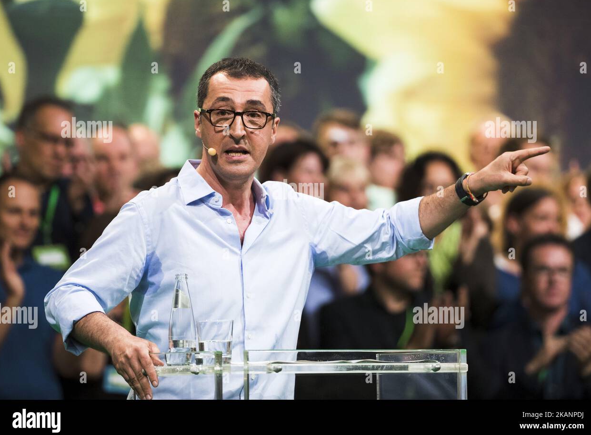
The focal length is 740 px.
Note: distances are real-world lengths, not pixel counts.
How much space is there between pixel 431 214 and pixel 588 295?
10.6 feet

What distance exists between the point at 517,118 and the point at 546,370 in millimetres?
1775

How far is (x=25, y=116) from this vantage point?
520 centimetres

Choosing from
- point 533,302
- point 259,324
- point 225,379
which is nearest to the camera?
point 225,379

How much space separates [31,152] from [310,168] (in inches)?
77.0

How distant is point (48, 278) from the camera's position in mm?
5004

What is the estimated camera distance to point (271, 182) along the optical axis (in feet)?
8.85

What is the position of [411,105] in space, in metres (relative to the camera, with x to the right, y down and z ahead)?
(0.83, -0.80, 5.31)

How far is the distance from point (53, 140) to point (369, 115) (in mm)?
2230

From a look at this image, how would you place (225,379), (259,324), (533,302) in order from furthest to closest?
(533,302)
(259,324)
(225,379)

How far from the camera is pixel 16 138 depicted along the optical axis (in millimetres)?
5200

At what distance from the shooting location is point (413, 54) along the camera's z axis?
5.31 metres

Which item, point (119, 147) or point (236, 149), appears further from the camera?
point (119, 147)

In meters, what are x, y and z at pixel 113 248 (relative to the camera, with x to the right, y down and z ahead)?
(-0.56, 0.09, 2.28)

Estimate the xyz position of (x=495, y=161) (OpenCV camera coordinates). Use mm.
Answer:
(623, -173, 2308)

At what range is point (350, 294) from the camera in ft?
16.4

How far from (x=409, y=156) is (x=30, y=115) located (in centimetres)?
267

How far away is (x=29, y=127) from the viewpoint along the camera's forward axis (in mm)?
5192

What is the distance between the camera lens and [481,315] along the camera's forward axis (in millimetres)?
5123

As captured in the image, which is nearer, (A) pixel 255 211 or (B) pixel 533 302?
(A) pixel 255 211

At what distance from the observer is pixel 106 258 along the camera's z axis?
89.5 inches

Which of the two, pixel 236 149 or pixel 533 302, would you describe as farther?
pixel 533 302

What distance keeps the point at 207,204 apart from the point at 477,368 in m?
3.13
